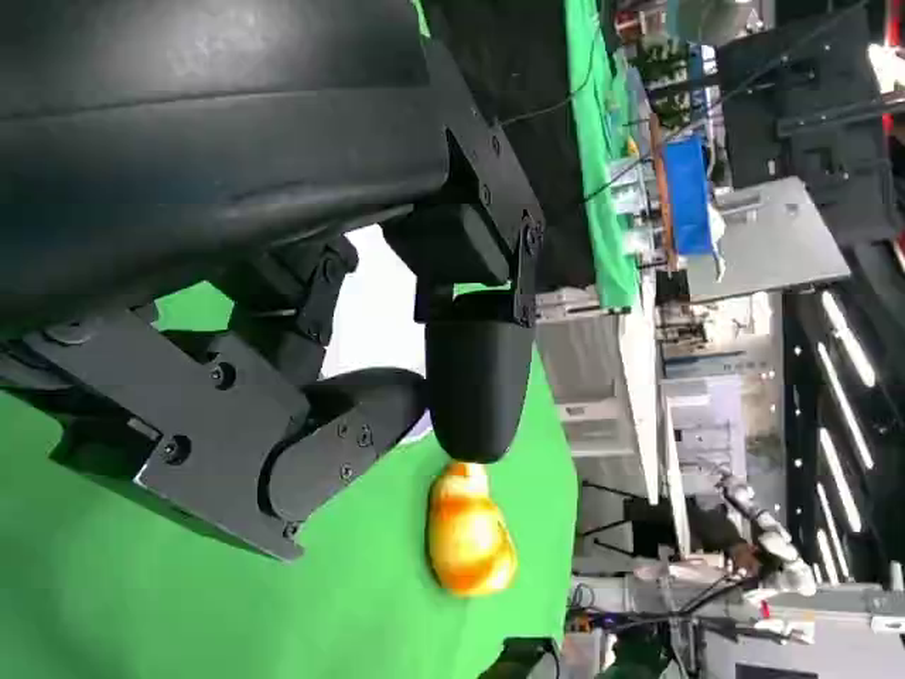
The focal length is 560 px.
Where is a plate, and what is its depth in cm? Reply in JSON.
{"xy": [371, 304], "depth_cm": 35.8}
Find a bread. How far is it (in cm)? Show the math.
Position in the image: (471, 531)
Edge pixels: (444, 470), (485, 594)
Apparent size = sqrt((485 - 444)**2 + (594 - 470)**2) = 131 px
Actual size ~ 9.0 cm
Depth = focal length * actual size / apparent size = 560 * 9.0 / 131 = 38.5 cm
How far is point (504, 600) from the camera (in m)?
0.506
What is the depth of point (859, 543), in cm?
448.6
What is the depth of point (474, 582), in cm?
38.1
